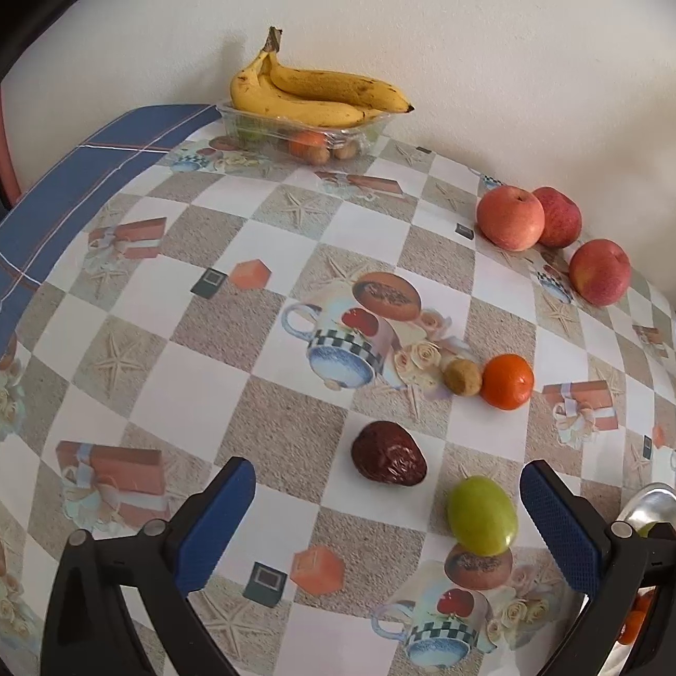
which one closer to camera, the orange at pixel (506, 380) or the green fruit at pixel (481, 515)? The nearer one is the green fruit.
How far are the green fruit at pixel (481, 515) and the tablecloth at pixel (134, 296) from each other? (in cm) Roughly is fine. About 27 centimeters.
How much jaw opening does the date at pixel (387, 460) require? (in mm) It measures about 41 millimeters.
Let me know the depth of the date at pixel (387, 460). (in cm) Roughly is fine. Somewhere near 16 centimeters.
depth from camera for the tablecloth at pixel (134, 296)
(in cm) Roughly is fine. 18 centimeters or so.
